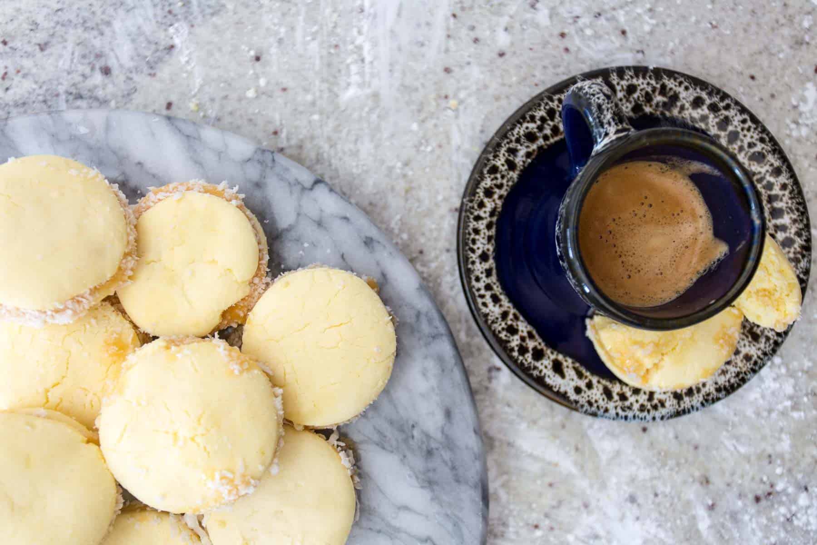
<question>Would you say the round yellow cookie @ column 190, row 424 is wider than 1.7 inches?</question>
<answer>Yes.</answer>
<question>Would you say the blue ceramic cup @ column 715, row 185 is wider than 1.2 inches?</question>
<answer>Yes.</answer>
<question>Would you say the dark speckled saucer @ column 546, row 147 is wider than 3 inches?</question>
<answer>Yes.</answer>
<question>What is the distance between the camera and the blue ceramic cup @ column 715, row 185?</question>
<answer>Looks like 11.4 inches.</answer>
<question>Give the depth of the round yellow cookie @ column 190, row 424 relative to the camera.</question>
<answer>Its depth is about 11.9 inches.</answer>
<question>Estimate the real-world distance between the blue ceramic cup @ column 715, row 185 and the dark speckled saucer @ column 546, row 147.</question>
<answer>~2.7 inches</answer>
